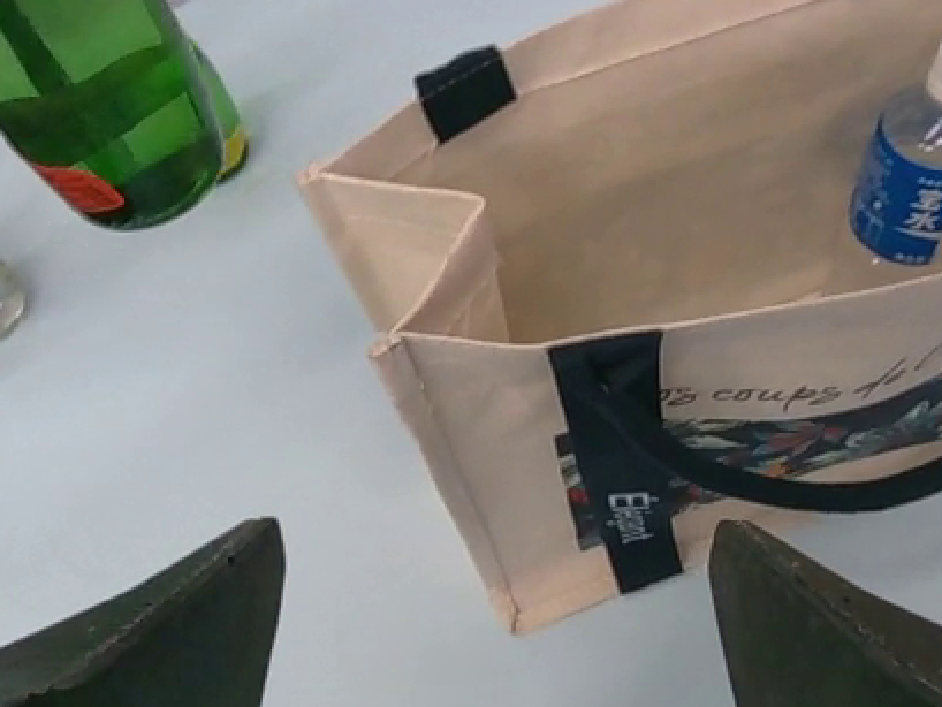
### Looking at the image, how far left or right of the fingertips is the green bottle seen at (x=44, y=8)? [cm]
left by 13.0

### Along the tool's pointing axis, how far past the tip is the green bottle seen at (x=44, y=8)? [cm] Digits only.
17.4

### Could you estimate how far the bag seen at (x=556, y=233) is from the fingertips of the gripper? [cm] Digits only.
32.8

